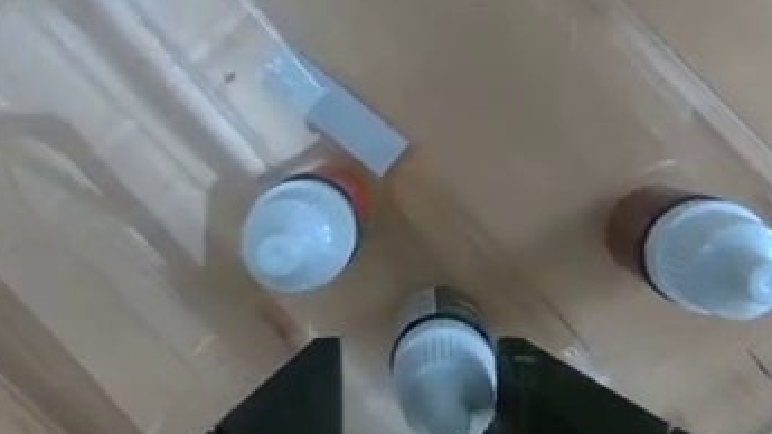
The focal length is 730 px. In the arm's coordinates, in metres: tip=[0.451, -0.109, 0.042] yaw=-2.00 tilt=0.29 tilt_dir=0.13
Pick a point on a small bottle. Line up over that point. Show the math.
Small bottle: at (446, 374)
Where the gripper would land: (425, 364)
Gap right in the image ≈ 0.003 m
Gap up in the image ≈ -0.001 m
Image right, in the arm's axes = (cos(yaw), sin(yaw)) = (cos(-2.00), sin(-2.00)) = (-0.416, -0.909)
Image up, in the arm's axes = (-sin(yaw), cos(yaw)) = (0.909, -0.416)
Move = gap right × image right + gap up × image up = 0.003 × (-0.416, -0.909) + (-0.001) × (0.909, -0.416) = (-0.002, -0.002) m
New position = tip + move = (0.451, -0.109) + (-0.002, -0.002) = (0.449, -0.111) m
Length of the move = √((-0.002)² + (-0.002)²) = 0.003 m
Already lined up (within 0.02 m)? 0.003 < 0.02, so yes
